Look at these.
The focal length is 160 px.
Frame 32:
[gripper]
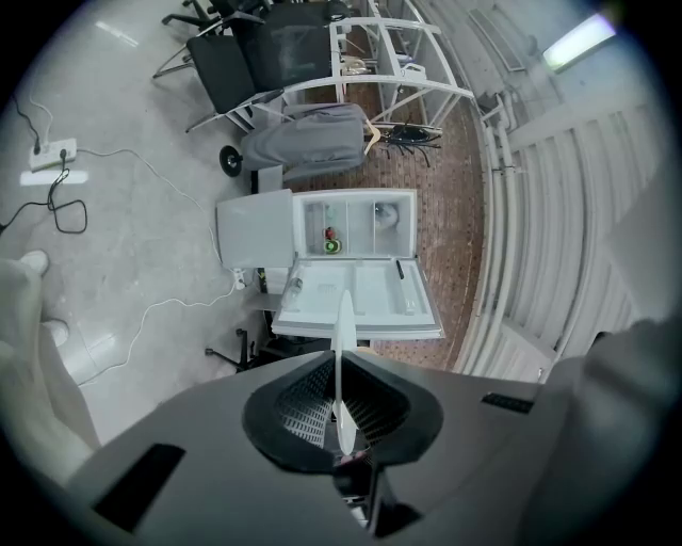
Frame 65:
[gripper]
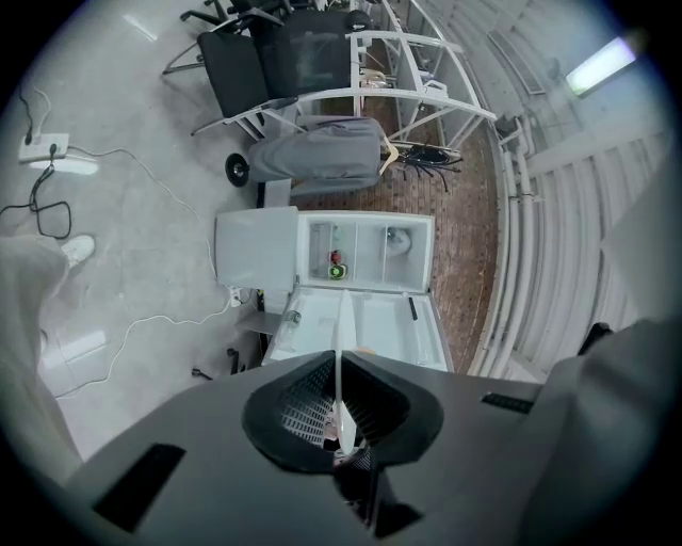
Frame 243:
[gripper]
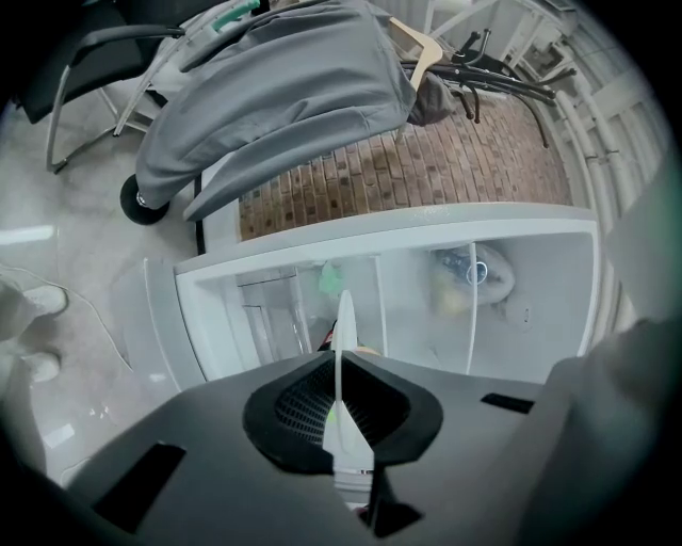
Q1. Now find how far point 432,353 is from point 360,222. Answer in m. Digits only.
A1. 0.63

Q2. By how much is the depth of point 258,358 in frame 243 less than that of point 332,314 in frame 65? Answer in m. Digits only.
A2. 0.43

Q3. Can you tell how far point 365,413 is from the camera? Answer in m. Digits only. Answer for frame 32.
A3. 0.08

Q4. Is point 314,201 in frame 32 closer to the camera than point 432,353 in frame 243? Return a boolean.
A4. false

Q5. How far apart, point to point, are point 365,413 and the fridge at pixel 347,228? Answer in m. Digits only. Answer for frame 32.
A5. 1.45

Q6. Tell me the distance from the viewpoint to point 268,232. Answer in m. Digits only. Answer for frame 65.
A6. 0.92

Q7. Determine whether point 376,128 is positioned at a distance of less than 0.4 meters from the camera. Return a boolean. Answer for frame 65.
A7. false

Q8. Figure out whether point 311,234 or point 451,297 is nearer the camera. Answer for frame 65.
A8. point 311,234

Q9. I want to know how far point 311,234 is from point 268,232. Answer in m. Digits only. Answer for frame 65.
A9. 0.29

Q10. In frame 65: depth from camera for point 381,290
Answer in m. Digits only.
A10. 0.90

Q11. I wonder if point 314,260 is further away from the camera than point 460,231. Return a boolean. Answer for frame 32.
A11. false

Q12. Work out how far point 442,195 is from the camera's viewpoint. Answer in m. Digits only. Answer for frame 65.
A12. 1.31

